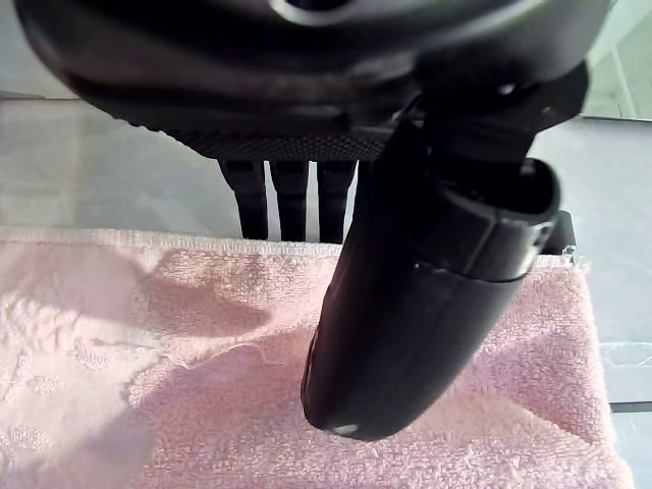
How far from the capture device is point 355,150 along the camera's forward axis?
0.210 feet

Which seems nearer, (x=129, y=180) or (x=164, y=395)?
(x=164, y=395)

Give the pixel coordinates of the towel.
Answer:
(153, 388)

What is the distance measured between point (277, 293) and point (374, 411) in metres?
0.080

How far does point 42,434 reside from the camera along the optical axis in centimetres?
12.2

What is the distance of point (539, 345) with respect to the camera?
0.136 meters

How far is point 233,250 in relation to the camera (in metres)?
0.141

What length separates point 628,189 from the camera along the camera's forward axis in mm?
233

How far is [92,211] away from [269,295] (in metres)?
0.167

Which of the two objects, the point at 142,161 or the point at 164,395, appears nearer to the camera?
the point at 164,395

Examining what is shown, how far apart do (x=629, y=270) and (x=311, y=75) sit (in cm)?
27.4

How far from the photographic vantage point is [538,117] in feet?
0.149

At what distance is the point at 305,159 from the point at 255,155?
0.040 feet

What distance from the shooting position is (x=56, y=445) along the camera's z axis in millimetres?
120

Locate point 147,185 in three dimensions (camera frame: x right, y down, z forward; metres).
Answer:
(-0.137, -0.050, 0.219)

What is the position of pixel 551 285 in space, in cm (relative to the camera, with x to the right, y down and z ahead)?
(9.7, 1.3, 14.3)

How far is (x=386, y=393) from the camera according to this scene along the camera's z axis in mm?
62

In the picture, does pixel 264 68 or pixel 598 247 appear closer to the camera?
pixel 264 68
